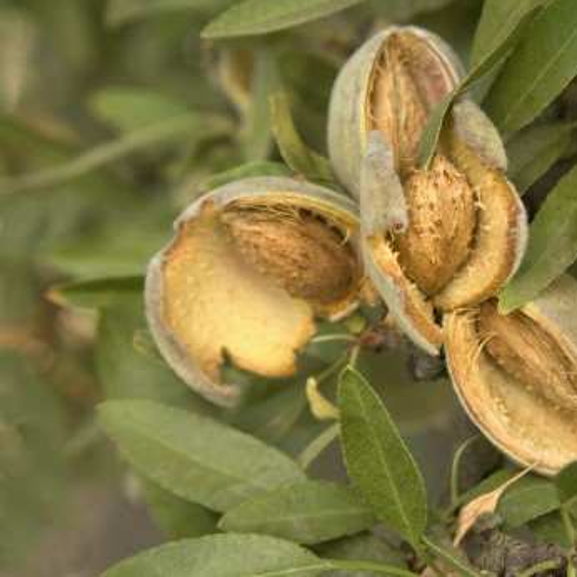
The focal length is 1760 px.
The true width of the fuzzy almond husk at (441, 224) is 1.2 inches.
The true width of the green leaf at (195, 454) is 0.6 inches.
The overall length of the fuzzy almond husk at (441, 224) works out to 1.7 inches.
